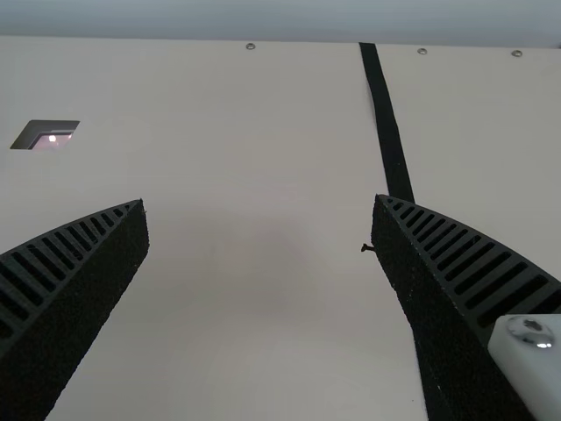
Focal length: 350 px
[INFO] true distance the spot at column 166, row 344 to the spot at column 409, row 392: 18 cm
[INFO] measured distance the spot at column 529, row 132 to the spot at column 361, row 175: 22 cm
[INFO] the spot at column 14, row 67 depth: 46 cm
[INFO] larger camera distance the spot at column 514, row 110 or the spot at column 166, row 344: The spot at column 514, row 110
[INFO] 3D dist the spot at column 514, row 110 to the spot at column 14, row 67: 66 cm
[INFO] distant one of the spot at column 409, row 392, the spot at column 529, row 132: The spot at column 529, row 132
